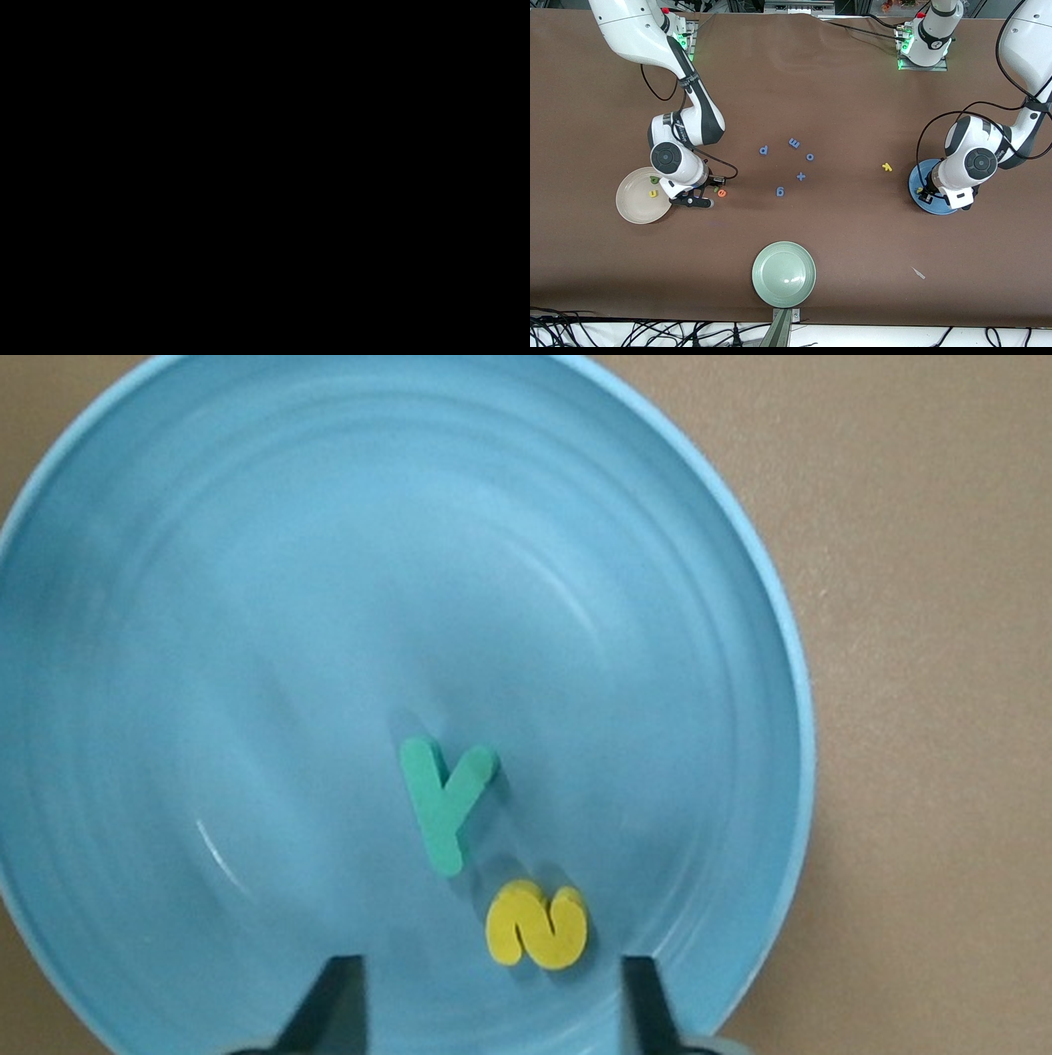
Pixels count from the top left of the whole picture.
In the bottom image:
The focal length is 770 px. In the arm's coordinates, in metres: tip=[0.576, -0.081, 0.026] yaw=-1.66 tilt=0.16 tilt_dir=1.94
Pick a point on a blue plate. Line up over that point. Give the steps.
Blue plate: pixel (294, 576)
Spot straight below the gripper: (511, 942)
Error right in the picture ≈ -0.052 m
Error up in the picture ≈ 0.089 m
Picture right, in the arm's axes = (cos(yaw), sin(yaw)) = (cos(-1.66), sin(-1.66)) = (-0.089, -0.996)
Picture up, in the arm's axes = (-sin(yaw), cos(yaw)) = (0.996, -0.089)
Move = error right × picture right + error up × picture up = -0.052 × (-0.089, -0.996) + 0.089 × (0.996, -0.089) = (0.093, 0.044) m
Goal = tip + move = (0.576, -0.081) + (0.093, 0.044) = (0.669, -0.037) m
Length of the move = √(0.093² + 0.044²) = 0.103 m
Lined up before moving (within 0.02 m)? 0.103 ≥ 0.02, so no
